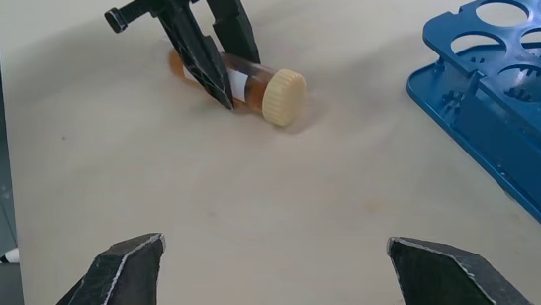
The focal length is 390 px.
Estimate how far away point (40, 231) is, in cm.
24.1
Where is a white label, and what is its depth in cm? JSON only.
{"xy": [237, 79], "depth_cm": 25.7}
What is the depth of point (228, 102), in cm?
26.5
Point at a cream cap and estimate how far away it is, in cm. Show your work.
Position in the image: (286, 90)
Edge pixels: (275, 124), (292, 71)
Span in pixels = √((292 − 275)² + (124 − 71)²) = 56 px
True span ≈ 3.5 cm
Depth = focal length × true span / span in pixels = 390 × 3.5 / 56 = 24.4 cm
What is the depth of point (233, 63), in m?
0.26
